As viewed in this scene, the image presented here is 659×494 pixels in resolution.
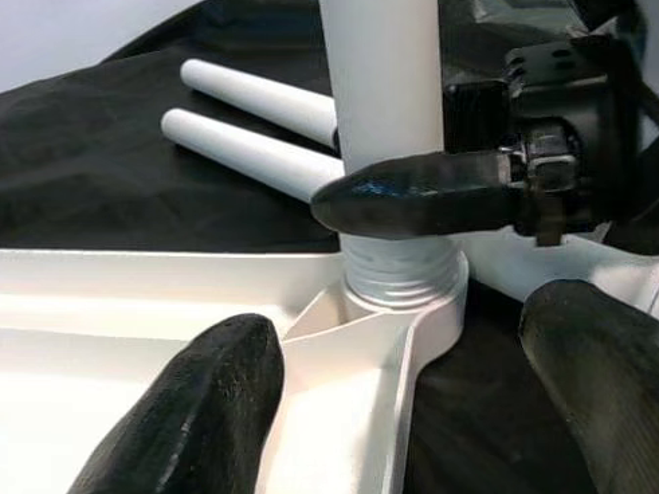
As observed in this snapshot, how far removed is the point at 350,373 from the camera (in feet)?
0.650

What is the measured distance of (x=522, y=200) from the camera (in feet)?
0.528

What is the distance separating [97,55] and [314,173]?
33.1 cm

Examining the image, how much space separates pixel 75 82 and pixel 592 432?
1.445 ft

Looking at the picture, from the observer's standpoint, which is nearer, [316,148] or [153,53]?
[316,148]

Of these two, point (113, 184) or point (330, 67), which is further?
point (113, 184)

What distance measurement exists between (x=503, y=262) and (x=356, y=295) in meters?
0.061

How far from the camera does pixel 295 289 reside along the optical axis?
22.8 centimetres

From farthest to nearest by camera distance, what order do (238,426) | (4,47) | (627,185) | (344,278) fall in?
(4,47)
(344,278)
(627,185)
(238,426)

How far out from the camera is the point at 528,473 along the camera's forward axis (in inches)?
7.00

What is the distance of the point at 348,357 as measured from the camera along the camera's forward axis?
0.640ft

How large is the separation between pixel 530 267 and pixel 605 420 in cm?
13.9

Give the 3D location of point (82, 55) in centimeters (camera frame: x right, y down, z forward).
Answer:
(-21.9, -17.0, 49.7)

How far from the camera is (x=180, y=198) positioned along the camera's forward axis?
1.025 ft

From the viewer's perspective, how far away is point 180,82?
43.0 cm

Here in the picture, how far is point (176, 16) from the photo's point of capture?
0.494 metres

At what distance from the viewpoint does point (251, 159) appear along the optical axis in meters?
0.308

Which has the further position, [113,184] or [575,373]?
[113,184]

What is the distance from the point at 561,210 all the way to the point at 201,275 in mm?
144

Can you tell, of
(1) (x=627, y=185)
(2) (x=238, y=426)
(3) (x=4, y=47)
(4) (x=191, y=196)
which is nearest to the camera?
(2) (x=238, y=426)

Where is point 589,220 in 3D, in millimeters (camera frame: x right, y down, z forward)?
(81, -8, 166)

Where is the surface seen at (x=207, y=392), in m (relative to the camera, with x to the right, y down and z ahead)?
(-0.016, 0.019, 0.070)

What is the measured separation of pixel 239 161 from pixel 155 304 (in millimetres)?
108
